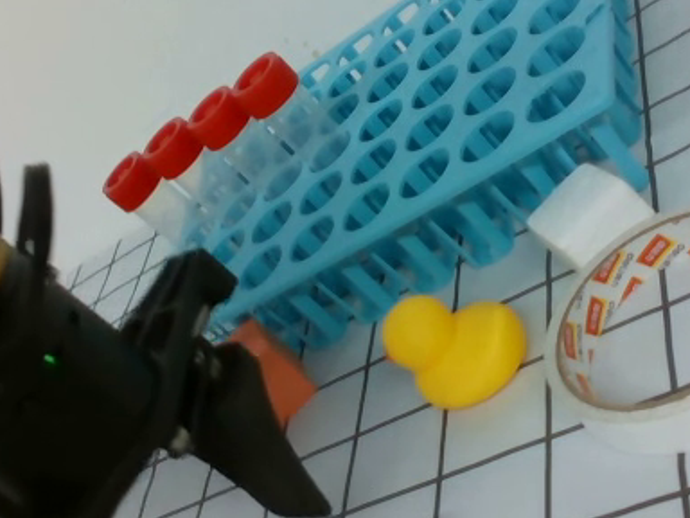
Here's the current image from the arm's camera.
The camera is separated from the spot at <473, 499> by 38.4 cm.
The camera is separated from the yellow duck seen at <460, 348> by 40.7 cm.
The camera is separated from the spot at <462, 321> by 41.4 cm.
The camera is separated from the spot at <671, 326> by 37.4 cm.
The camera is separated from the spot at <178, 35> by 69.1 cm.
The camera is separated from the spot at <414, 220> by 45.0 cm.
